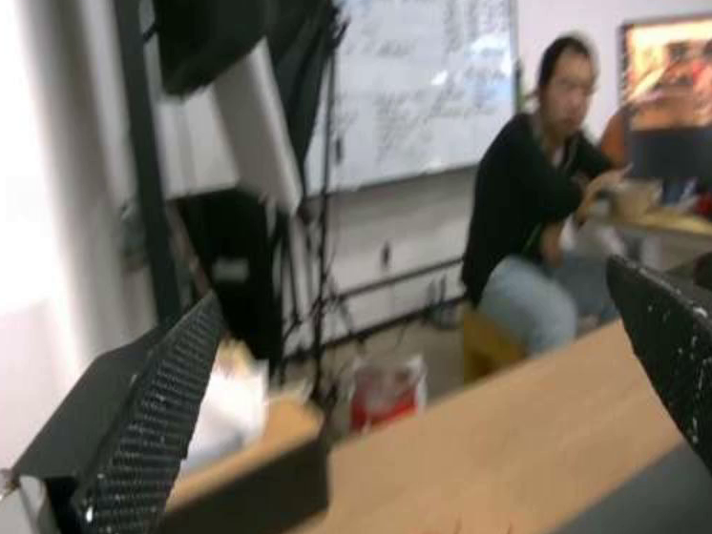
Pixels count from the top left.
[request] Estimate the distance from the camera to the whiteboard at pixel (420, 73). Report lengths in feet. Use a full sentence.
[reply] From where the picture was taken, the whiteboard at pixel (420, 73) is about 8.5 feet away.
[request] What is the depth separation between point (82, 226) and point (493, 221), the farther of the two? Report lengths in feet. Use a full sentence.
[reply] Along the optical axis, point (493, 221) is offset behind point (82, 226) by 4.1 feet.
[request] Need depth of the seated person at pixel (535, 216) from the camera. Report lengths in feet. Use a full sentence.
[reply] The range from the camera to the seated person at pixel (535, 216) is 5.6 feet.
[request] I need to know which of point (302, 423) and point (398, 21) is farther from the camera. Use a full sentence.
[reply] Of point (302, 423) and point (398, 21), the one with the larger depth is point (398, 21).
[request] What's the spatial distance between point (585, 518) and the seated person at pixel (535, 216)? Report lengths in feet. Use a full sentence.
[reply] Between point (585, 518) and the seated person at pixel (535, 216), the distance is 4.4 feet.
[request] Depth reading at point (444, 302)? Report lengths in feet. Use a full sentence.
[reply] From where the picture was taken, point (444, 302) is about 10.4 feet away.
